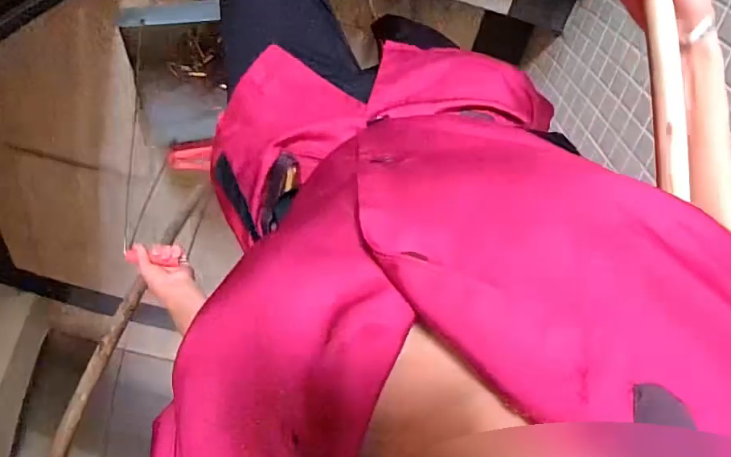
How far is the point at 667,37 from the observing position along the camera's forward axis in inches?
10.95

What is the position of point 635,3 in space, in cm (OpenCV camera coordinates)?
(19.4, -16.3, 29.4)

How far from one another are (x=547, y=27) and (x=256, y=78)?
2.844 feet

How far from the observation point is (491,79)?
480 millimetres

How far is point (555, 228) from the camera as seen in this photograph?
0.204m

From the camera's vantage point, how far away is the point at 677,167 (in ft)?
0.947

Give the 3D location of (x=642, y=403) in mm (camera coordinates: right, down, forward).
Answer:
(97, 70, 155)

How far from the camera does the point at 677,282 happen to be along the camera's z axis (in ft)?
0.574

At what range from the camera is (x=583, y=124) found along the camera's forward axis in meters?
0.912

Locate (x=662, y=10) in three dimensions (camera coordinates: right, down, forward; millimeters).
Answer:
(207, -152, 277)

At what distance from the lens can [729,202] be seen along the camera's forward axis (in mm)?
316

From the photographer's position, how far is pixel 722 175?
313 millimetres

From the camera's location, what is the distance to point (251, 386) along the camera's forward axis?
0.677ft

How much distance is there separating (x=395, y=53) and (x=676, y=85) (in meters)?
0.318
